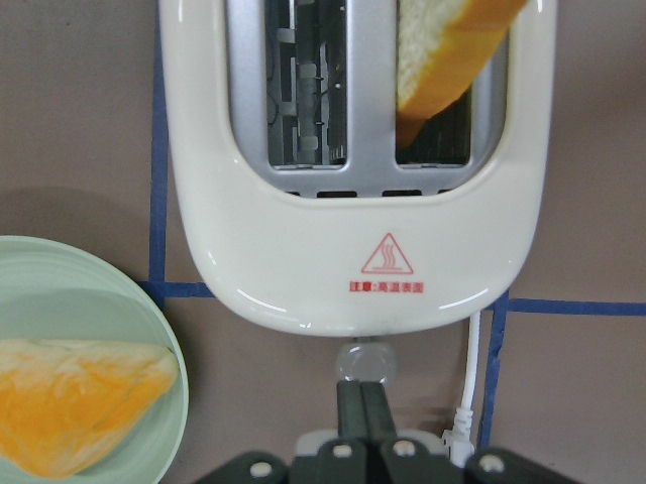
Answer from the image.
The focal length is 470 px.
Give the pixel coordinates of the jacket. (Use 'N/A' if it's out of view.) N/A
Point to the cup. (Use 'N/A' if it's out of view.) N/A
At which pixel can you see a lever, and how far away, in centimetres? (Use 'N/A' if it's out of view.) (365, 359), 18.1 centimeters
